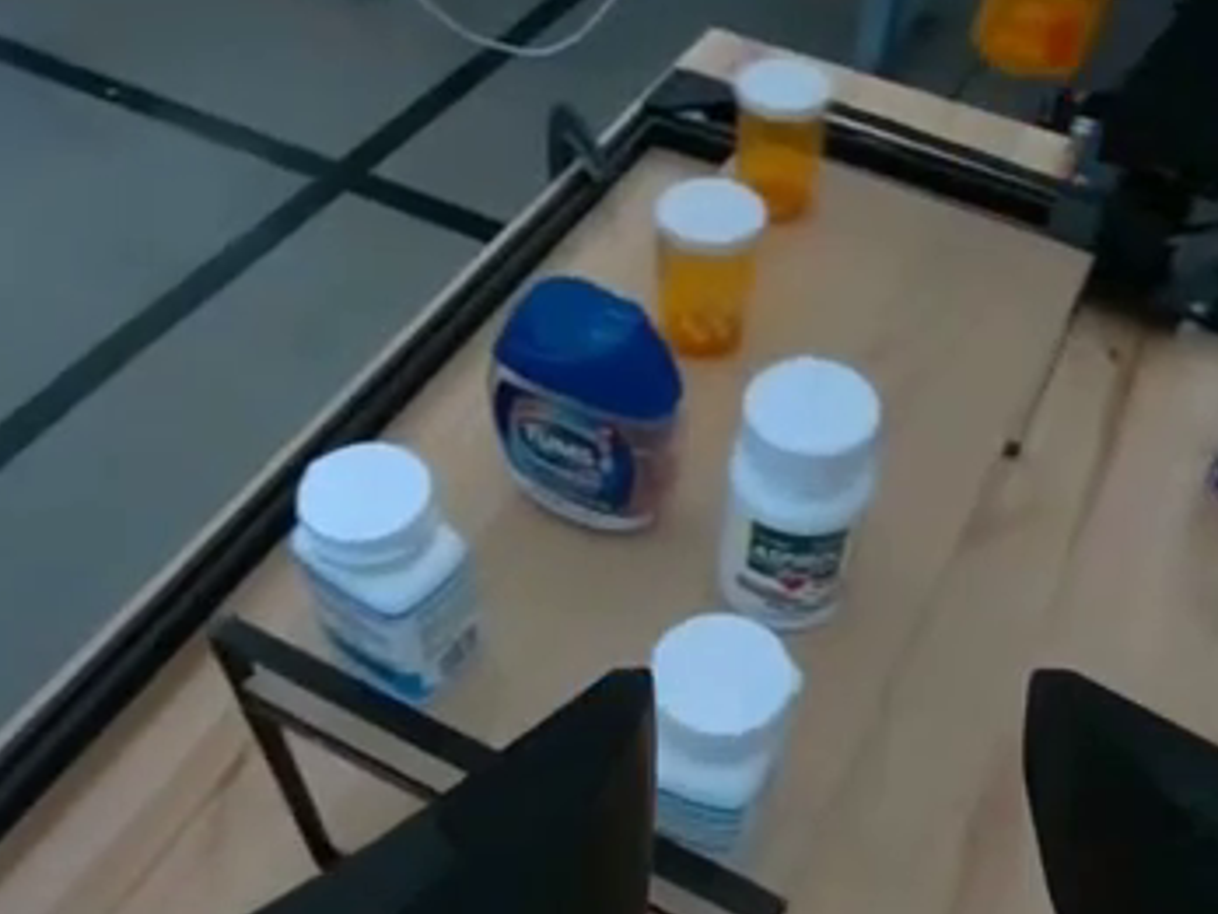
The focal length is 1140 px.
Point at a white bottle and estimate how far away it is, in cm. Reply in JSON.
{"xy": [379, 551], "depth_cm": 33.0}
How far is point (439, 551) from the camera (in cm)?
34.7
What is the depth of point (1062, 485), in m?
0.681
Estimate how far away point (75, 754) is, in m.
0.509
